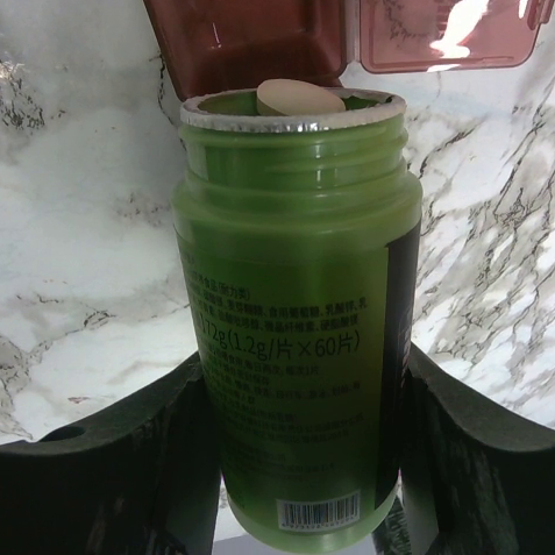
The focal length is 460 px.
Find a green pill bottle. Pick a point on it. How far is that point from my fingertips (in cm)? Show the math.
Where the fingertips would meet: at (312, 338), depth ≈ 14.9 cm
Green pill bottle: at (298, 208), depth ≈ 7.2 cm
Forward = object depth - fingertip depth = 7.2 - 14.9 = -7.7 cm
Right of the fingertips ≈ 0.1 cm
Down from the fingertips ≈ -3.0 cm
Total distance = √(forward² + right² + down²) = √((-7.7)² + 0.1² + (-3.0)²) = 8.3 cm
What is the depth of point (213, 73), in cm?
10.1
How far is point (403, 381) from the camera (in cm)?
10.3
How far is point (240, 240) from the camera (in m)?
0.073
